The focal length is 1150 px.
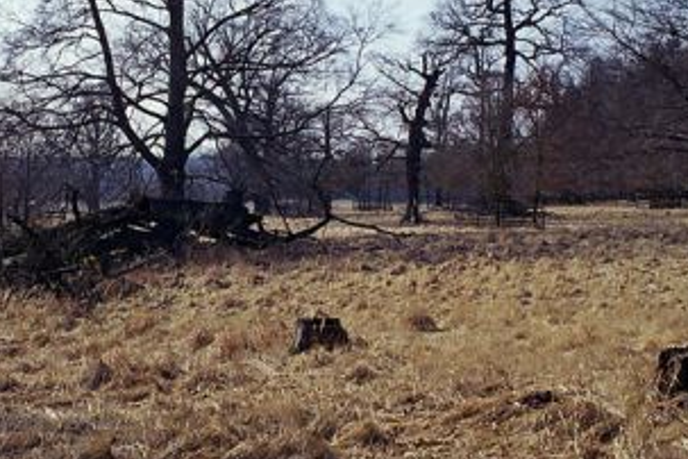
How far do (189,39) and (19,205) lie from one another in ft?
17.7

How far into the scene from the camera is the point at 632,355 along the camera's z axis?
25.8 ft

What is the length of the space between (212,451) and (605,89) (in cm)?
3202

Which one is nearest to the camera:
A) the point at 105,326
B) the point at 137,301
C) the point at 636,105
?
the point at 105,326

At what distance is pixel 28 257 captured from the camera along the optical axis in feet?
55.3

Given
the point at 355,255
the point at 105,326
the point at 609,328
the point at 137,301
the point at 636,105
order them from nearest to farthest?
1. the point at 609,328
2. the point at 105,326
3. the point at 137,301
4. the point at 355,255
5. the point at 636,105

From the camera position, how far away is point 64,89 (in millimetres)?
24915

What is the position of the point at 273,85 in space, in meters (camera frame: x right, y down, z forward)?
(-1.60, -3.28, 25.99)

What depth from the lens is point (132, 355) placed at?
382 inches

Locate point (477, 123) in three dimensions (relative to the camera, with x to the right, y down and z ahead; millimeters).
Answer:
(3901, -3107, 34073)

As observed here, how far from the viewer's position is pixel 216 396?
7.42 metres

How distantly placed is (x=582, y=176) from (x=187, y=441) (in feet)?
99.7

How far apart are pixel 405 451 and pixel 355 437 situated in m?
0.32

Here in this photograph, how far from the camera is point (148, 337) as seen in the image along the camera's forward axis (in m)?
11.6

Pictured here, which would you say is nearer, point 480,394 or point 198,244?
point 480,394

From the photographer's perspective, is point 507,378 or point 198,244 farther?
point 198,244

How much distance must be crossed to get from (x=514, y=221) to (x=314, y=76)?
316 inches

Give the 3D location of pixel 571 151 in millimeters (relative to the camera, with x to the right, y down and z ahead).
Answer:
(6547, -2295, 34030)

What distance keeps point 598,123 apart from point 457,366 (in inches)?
1075

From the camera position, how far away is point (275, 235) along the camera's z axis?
21261 millimetres

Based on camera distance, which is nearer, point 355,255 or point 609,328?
point 609,328

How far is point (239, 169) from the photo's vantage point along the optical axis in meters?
26.1

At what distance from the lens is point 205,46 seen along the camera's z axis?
25961 mm
